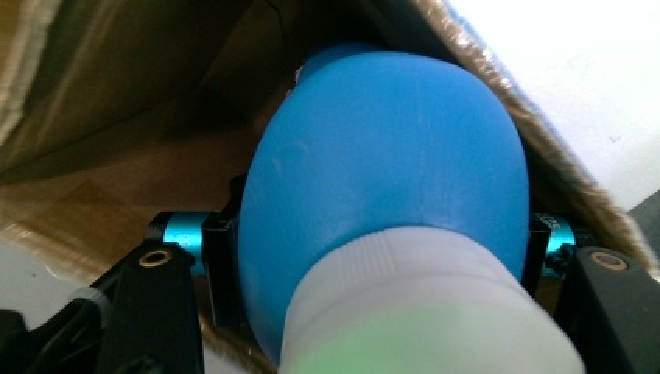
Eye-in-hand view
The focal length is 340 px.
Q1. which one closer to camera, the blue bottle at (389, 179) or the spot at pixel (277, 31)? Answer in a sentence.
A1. It's the blue bottle at (389, 179).

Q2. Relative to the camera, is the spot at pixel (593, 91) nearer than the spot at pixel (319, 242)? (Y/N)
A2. N.

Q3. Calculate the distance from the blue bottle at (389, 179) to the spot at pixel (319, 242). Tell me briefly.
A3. Estimated: 19 mm.

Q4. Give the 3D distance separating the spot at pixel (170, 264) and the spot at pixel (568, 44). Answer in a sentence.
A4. I get 253 mm.

